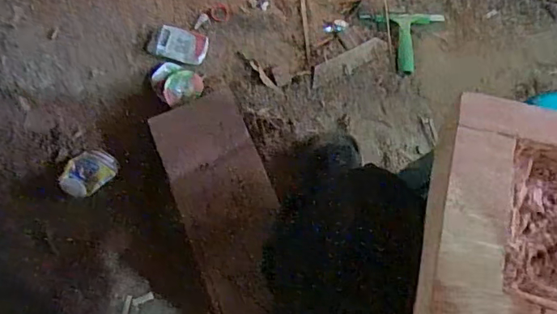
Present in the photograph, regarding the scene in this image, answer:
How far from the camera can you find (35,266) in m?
0.669

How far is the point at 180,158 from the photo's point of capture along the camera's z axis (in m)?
0.757

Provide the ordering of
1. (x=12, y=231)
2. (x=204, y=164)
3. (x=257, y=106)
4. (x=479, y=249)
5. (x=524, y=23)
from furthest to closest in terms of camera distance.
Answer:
(x=524, y=23) → (x=257, y=106) → (x=204, y=164) → (x=12, y=231) → (x=479, y=249)

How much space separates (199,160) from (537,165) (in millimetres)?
544

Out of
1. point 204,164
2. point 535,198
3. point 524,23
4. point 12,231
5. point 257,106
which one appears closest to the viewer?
point 535,198

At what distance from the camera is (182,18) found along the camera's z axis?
933 millimetres

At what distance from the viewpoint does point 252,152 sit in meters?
0.807

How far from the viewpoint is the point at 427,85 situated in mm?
884

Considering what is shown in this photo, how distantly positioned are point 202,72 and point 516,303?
0.730m

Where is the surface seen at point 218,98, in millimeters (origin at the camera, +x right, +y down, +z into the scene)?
(-98, -96, 823)

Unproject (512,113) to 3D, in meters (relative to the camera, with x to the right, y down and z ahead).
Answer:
(0.129, -0.024, 0.278)

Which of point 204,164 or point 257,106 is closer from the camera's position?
point 204,164

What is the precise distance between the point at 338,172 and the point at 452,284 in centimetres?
59.1

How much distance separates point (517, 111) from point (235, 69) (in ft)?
2.218

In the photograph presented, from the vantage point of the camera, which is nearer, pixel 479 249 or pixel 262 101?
pixel 479 249

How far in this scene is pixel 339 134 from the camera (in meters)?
0.852

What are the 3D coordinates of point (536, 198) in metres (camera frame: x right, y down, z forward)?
(0.145, 0.023, 0.284)

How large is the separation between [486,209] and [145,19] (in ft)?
2.681

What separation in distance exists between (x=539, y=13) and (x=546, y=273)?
82.2 cm

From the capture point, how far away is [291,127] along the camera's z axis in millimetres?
844

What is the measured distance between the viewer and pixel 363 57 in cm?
89.4

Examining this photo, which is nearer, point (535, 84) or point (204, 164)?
point (204, 164)

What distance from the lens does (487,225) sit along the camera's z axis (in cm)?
25.7
